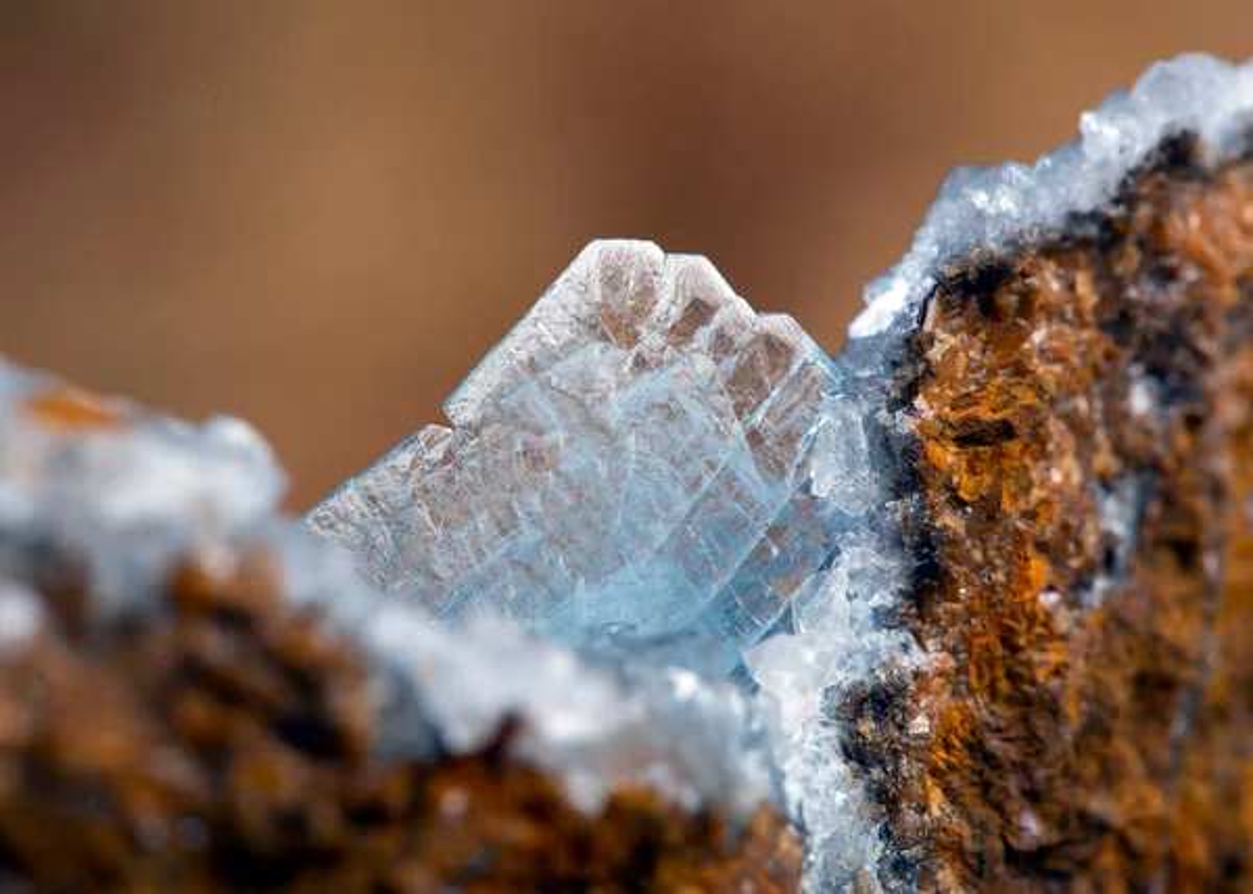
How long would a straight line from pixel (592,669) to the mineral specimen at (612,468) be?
0.3 inches
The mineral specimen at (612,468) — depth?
1.3 inches
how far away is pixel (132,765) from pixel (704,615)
0.5 inches
